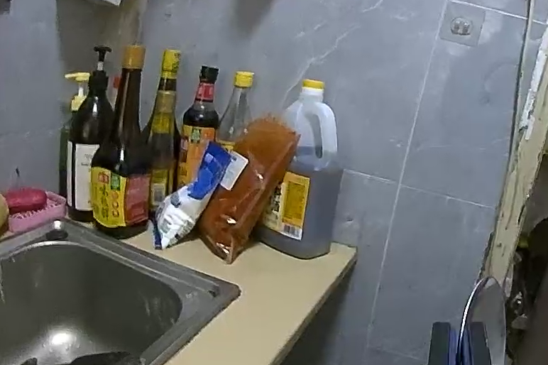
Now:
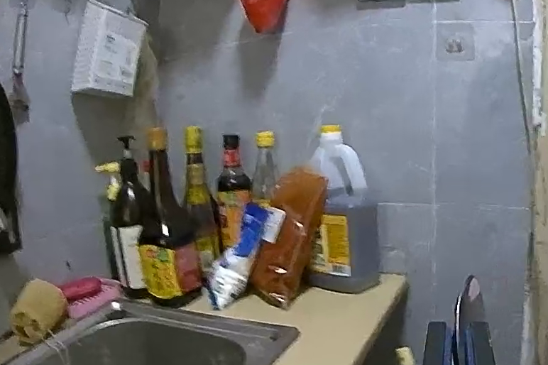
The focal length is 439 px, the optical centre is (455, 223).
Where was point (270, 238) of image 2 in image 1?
[227, 184]
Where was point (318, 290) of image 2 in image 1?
[265, 248]
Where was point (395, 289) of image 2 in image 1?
[344, 262]
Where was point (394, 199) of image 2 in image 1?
[362, 169]
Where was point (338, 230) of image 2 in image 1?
[298, 190]
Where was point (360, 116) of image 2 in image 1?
[348, 76]
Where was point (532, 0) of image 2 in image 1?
out of view
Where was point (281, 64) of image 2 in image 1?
[278, 5]
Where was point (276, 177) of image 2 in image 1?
[246, 121]
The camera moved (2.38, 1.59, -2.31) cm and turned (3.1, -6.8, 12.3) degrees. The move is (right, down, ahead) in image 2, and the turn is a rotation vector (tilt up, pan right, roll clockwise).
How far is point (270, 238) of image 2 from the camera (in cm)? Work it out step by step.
Same point in image 1: (227, 184)
Lens distortion: too large to triangulate
Estimated depth: about 60.6 cm
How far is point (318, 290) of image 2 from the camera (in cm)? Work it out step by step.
Same point in image 1: (265, 248)
Lens distortion: too large to triangulate
Estimated depth: about 66.0 cm
